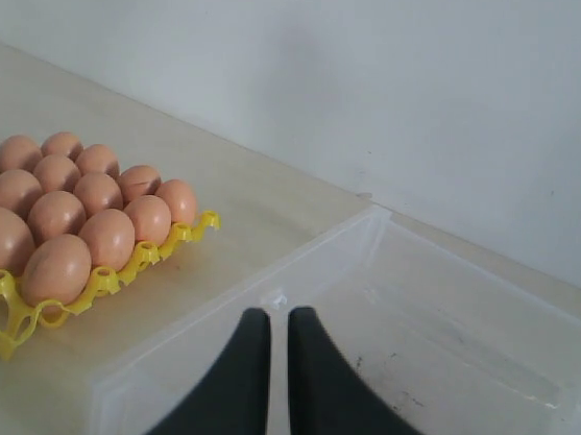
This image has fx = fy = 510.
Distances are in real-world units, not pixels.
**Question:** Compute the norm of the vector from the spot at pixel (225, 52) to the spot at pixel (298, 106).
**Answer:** ~13.8 cm

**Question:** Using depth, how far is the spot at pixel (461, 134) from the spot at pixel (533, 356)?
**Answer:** ~27.5 cm

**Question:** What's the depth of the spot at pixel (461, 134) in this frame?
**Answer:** ~63.3 cm

